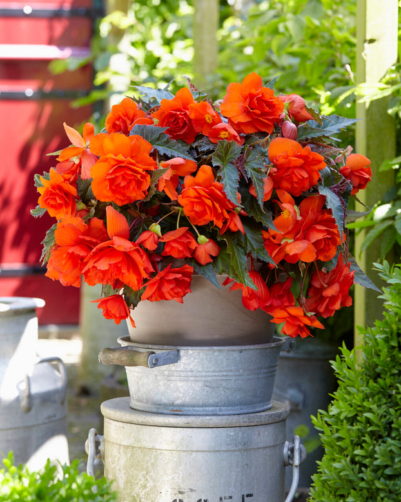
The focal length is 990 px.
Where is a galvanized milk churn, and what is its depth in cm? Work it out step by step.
Pixel: (196, 425)
Opposite edges: (91, 429), (298, 439)
Apparent size = √((298 - 91)² + (439 - 429)²) = 207 px
Real size ≈ 33.1 cm
Depth = focal length × real size / apparent size = 990 × 33.1 / 207 = 158.3 cm
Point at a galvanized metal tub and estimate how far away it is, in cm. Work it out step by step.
Pixel: (198, 377)
Opposite edges: (100, 360), (273, 379)
Apparent size = √((273 - 100)² + (379 - 360)²) = 174 px
Real size ≈ 27.9 cm
Depth = focal length × real size / apparent size = 990 × 27.9 / 174 = 158.7 cm
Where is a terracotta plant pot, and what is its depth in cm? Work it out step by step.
Pixel: (201, 319)
Opposite edges: (127, 322), (271, 317)
Apparent size = √((271 - 127)² + (322 - 317)²) = 144 px
Real size ≈ 23.1 cm
Depth = focal length × real size / apparent size = 990 × 23.1 / 144 = 158.8 cm
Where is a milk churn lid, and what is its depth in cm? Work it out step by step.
Pixel: (209, 421)
Opposite edges: (102, 413), (285, 419)
Apparent size = √((285 - 102)² + (419 - 413)²) = 183 px
Real size ≈ 29.2 cm
Depth = focal length × real size / apparent size = 990 × 29.2 / 183 = 158.0 cm
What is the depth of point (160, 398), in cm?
160.1
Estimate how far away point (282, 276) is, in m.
1.609
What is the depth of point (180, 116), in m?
1.533
